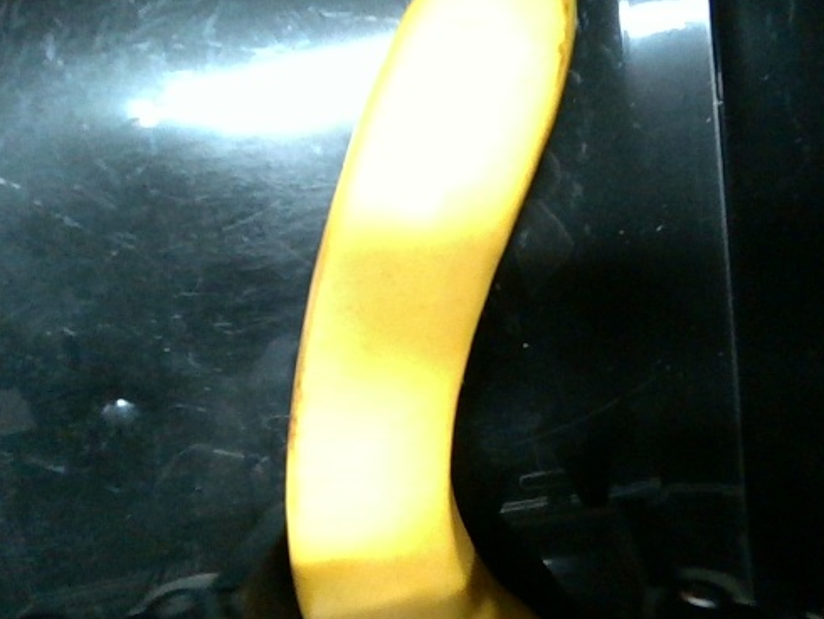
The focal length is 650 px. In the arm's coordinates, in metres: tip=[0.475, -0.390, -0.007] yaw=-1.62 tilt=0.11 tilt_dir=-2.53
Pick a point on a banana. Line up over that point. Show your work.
Banana: at (399, 596)
Going straight down, the gripper lands at: (462, 526)
Offset right in the image ≈ -0.012 m
Offset up in the image ≈ 0.008 m (measured in the arm's xy plane; from this camera angle, the point appears below the landing spot)
Image right, in the arm's axes = (cos(yaw), sin(yaw)) = (cos(-1.62), sin(-1.62)) = (-0.049, -0.999)
Image up, in the arm's axes = (-sin(yaw), cos(yaw)) = (0.999, -0.049)
Move = offset right × image right + offset up × image up = -0.012 × (-0.049, -0.999) + 0.008 × (0.999, -0.049) = (0.009, 0.012) m
Goal = tip + move = (0.475, -0.390) + (0.009, 0.012) = (0.484, -0.378) m
Length of the move = √(0.009² + 0.012²) = 0.015 m
Lined up before the move (within 0.02 m)? 0.015 < 0.02, so yes
